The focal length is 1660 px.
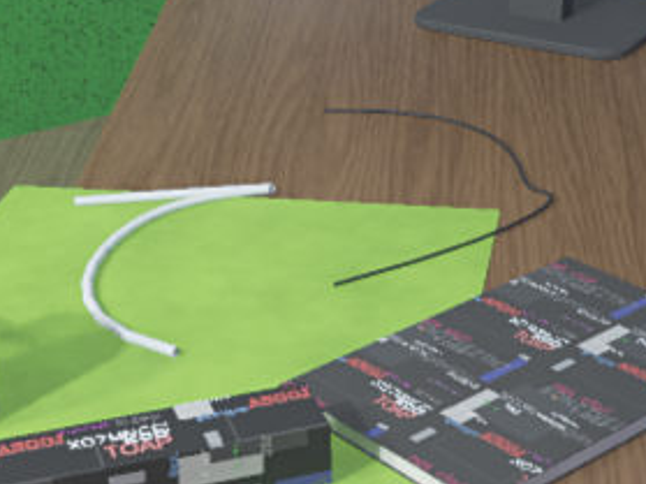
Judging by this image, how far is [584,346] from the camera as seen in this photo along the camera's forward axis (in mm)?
1003

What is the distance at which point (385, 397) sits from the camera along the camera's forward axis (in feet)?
3.140

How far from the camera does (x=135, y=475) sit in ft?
2.818

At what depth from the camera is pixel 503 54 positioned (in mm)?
1515

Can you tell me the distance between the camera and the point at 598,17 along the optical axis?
156.9 centimetres

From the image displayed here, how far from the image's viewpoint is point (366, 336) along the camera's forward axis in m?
1.048

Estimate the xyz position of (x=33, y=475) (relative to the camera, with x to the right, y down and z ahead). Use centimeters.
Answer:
(-14.8, 11.9, 84.6)

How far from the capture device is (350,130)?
136.1cm

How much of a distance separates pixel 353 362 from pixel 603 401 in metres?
0.152

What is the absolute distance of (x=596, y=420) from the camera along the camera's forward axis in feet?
3.042

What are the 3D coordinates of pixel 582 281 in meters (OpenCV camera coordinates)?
(0.169, 0.026, 1.080)

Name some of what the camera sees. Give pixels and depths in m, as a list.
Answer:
- book (526, 383): 0.966 m
